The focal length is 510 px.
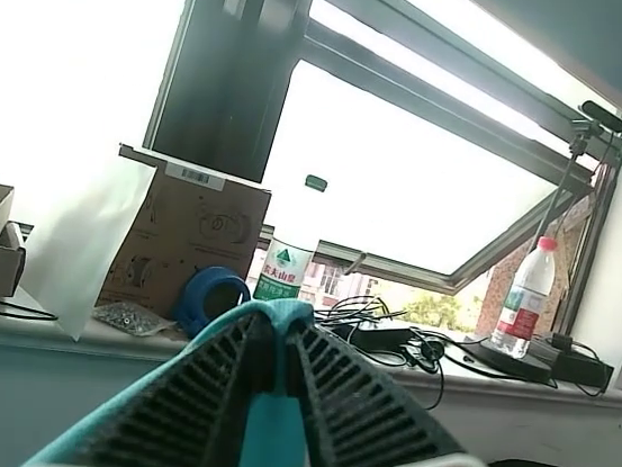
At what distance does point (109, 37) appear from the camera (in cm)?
78.8

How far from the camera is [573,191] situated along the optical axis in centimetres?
117.2

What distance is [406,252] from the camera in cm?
116.8

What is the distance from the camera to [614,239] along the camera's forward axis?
1.164m

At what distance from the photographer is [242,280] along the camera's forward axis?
0.654 metres

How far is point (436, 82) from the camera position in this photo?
1.041m

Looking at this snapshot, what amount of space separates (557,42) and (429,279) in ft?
2.131

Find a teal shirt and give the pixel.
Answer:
(270,428)

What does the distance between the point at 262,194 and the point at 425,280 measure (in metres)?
0.684

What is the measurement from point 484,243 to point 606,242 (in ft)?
0.884

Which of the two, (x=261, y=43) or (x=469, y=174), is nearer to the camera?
(x=261, y=43)

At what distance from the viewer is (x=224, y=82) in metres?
0.773

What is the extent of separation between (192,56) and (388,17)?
377 millimetres

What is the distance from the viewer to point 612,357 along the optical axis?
1.130 meters

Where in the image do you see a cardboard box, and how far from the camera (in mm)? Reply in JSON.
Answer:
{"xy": [185, 241], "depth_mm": 648}

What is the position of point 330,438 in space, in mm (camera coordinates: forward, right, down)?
(88, 3, 36)

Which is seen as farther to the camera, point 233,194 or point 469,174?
point 469,174

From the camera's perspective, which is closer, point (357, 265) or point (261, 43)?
point (261, 43)

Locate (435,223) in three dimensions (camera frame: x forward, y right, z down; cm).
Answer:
(117.9, 29.0, -2.3)
